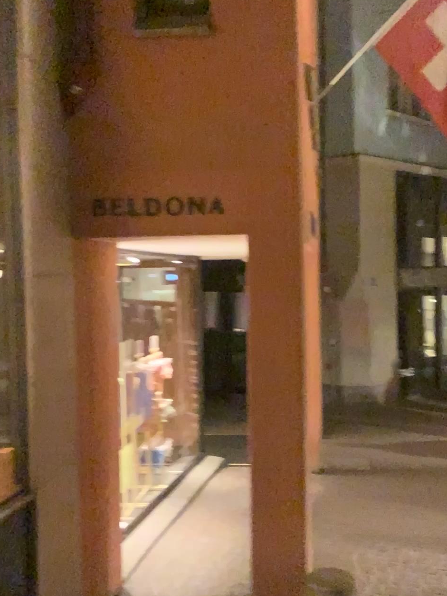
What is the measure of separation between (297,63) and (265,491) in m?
2.26

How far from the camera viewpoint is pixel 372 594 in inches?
182

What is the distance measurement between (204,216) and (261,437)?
1.24 m

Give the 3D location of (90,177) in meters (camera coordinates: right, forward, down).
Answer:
(-0.70, 4.06, -0.64)

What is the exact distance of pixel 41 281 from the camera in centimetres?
365

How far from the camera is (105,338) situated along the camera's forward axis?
13.9 ft

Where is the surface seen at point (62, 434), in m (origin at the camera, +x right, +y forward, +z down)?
(-0.80, 3.83, 0.67)

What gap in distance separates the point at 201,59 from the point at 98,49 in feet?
1.78

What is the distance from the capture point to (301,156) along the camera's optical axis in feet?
12.7

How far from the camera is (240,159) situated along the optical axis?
3.94 metres

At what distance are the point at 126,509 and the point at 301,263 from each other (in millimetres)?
2182

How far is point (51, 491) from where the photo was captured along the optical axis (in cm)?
371

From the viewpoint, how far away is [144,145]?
13.2 feet

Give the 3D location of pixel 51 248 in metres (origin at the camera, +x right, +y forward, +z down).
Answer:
(-0.83, 3.73, -0.24)

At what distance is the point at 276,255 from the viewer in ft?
13.0

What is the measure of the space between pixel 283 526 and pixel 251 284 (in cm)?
129

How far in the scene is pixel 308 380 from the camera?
397cm
